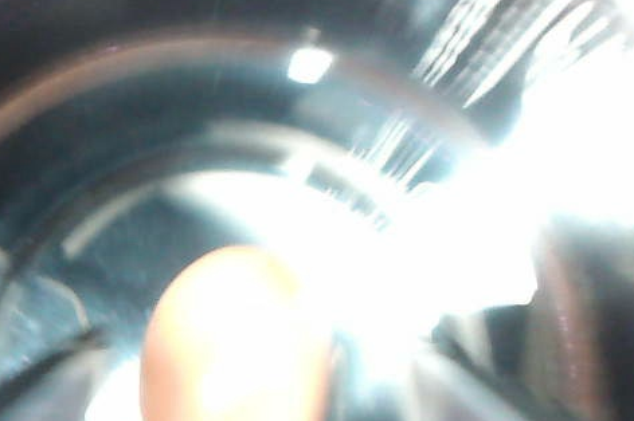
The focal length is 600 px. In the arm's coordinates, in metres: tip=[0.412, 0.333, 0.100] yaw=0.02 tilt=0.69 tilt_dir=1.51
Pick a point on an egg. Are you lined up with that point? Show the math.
Egg: at (235, 392)
Where the gripper would land, going straight down: (249, 349)
Offset right in the image ≈ -0.003 m
Offset up in the image ≈ -0.011 m
Image right, in the arm's axes = (cos(yaw), sin(yaw)) = (cos(0.02), sin(0.02)) = (1.000, 0.020)
Image up, in the arm's axes = (-sin(yaw), cos(yaw)) = (-0.020, 1.000)
Move = offset right × image right + offset up × image up = -0.003 × (1.000, 0.020) + (-0.011) × (-0.020, 1.000) = (-0.003, -0.011) m
New position = tip + move = (0.412, 0.333) + (-0.003, -0.011) = (0.409, 0.322) m
Length of the move = √((-0.003)² + (-0.011)²) = 0.011 m
Lined up (within 0.02 m)? 0.011 < 0.02, so yes
